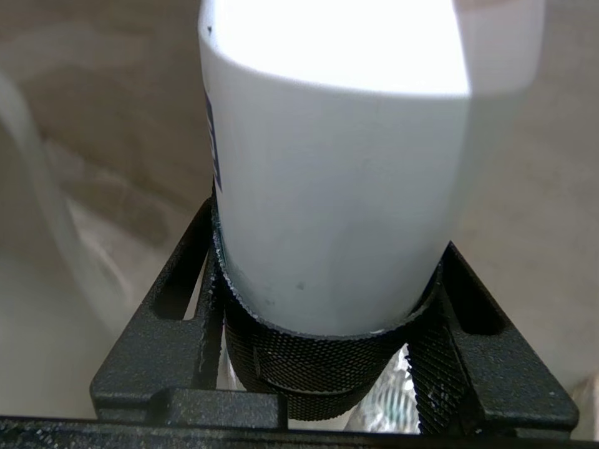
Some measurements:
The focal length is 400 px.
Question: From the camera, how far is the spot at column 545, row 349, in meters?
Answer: 0.321 m, roughly.

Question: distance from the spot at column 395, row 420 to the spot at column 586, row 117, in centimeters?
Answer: It comes to 26.6 cm.

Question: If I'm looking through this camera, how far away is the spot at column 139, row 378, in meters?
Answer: I'd say 0.061 m.

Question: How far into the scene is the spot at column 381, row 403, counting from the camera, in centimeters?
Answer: I'd say 34.8 cm.

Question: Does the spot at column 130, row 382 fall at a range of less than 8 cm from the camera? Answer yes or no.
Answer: yes

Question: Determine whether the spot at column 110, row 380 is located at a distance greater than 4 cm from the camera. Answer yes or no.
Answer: yes

